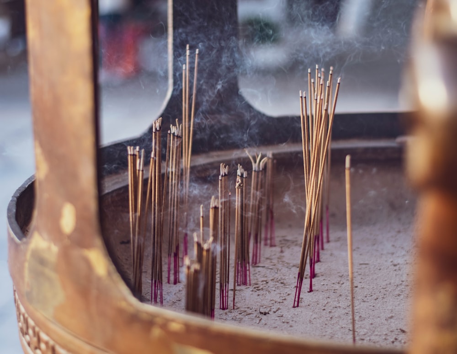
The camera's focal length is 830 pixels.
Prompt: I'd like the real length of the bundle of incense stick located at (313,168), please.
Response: About 30 centimeters.

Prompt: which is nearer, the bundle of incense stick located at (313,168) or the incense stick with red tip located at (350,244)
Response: The incense stick with red tip.

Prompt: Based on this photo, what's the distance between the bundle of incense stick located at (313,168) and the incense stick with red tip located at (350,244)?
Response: About 19 centimeters.

